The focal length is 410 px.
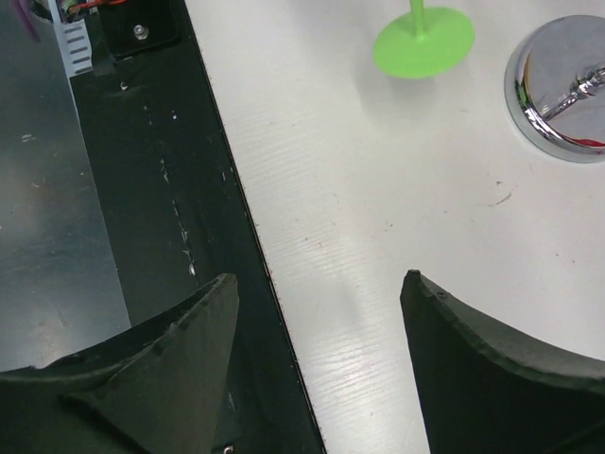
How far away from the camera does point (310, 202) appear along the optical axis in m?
0.383

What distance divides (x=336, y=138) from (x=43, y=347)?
326 millimetres

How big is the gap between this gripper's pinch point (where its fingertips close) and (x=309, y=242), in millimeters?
229

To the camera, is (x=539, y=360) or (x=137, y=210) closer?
(x=539, y=360)

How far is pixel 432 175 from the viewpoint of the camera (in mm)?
384

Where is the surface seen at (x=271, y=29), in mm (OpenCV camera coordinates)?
(-30, -197, 410)

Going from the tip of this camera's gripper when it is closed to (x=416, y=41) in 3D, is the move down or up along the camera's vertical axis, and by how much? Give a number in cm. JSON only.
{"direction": "up", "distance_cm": 15.9}

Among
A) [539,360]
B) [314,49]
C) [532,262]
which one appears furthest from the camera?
[314,49]

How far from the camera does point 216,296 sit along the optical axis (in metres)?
0.122

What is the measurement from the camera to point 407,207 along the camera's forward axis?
1.247 ft

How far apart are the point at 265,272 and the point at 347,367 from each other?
112 millimetres

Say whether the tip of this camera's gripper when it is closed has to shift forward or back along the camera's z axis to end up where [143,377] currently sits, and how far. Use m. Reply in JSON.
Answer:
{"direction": "back", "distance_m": 0.076}

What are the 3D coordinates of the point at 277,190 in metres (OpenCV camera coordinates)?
(-0.023, -0.034, 0.386)

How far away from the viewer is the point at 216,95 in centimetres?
40.1

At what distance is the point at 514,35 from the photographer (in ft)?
1.326

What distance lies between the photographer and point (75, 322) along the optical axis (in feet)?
1.227

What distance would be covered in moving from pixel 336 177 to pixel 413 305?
267 mm

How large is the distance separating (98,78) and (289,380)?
0.340m

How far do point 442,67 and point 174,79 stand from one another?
25.6 cm

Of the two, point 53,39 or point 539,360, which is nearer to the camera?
point 539,360

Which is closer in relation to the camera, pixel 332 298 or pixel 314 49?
pixel 332 298

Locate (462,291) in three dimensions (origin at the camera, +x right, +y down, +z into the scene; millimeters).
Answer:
(148, 60, 367)

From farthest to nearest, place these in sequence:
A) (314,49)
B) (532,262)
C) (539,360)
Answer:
1. (314,49)
2. (532,262)
3. (539,360)

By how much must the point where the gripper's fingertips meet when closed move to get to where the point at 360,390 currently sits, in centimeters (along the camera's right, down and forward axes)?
(4.5, 12.6, 20.9)

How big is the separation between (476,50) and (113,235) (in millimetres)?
396

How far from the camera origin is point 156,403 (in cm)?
7.8

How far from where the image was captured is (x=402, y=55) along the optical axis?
1.006ft
